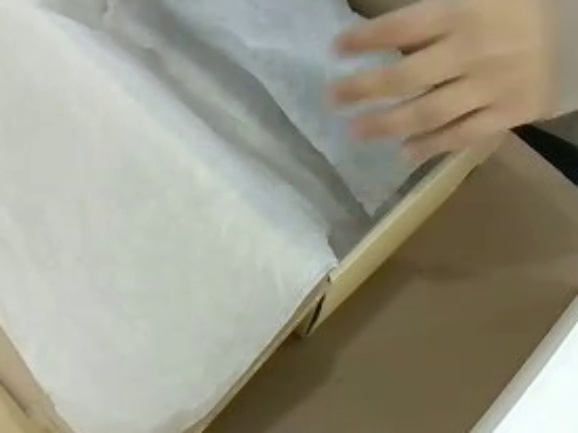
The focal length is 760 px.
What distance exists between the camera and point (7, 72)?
478 millimetres

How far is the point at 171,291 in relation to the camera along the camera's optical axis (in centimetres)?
43.9

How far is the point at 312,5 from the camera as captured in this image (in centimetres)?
52.8

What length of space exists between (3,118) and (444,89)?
286 mm

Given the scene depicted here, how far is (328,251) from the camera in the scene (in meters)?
0.424

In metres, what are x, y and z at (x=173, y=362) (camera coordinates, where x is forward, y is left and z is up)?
(0.439, 0.068, -0.085)

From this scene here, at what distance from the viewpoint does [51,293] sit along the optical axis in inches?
18.46

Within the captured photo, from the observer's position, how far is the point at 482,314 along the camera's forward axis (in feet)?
1.783

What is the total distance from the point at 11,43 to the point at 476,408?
15.96 inches

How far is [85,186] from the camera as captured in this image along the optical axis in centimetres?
45.8

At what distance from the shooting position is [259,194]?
431mm

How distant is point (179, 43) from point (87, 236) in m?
0.152

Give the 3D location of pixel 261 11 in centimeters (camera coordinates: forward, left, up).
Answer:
(51.2, 1.9, 14.1)

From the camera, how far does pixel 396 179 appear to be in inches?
20.62

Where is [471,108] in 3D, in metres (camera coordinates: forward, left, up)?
(0.385, -0.094, 0.056)

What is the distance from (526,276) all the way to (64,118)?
1.156 feet

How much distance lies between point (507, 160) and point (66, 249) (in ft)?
1.153

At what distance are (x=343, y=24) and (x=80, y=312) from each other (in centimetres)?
26.5
